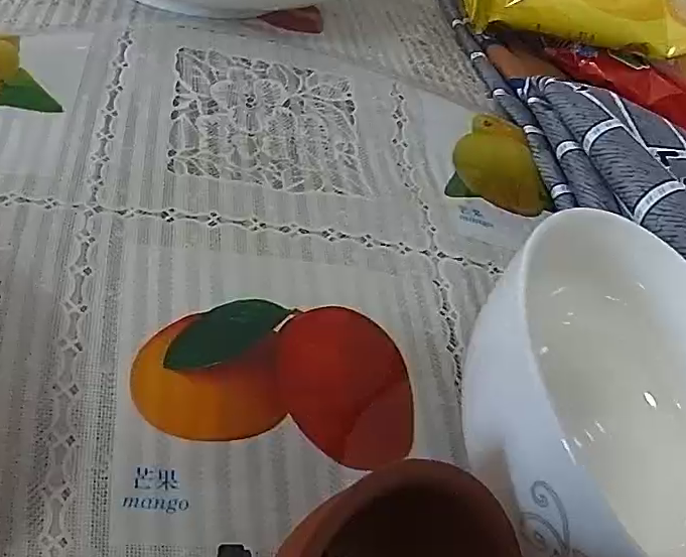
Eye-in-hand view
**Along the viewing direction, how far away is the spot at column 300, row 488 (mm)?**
157 millimeters or so.

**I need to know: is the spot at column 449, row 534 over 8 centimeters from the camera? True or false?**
True

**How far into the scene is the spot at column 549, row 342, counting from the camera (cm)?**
Roughly 19.4 centimeters from the viewpoint.

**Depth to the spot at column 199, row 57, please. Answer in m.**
0.256 meters, roughly.

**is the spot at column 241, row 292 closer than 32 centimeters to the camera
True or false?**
True

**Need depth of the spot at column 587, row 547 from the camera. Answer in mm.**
119 millimeters or so.

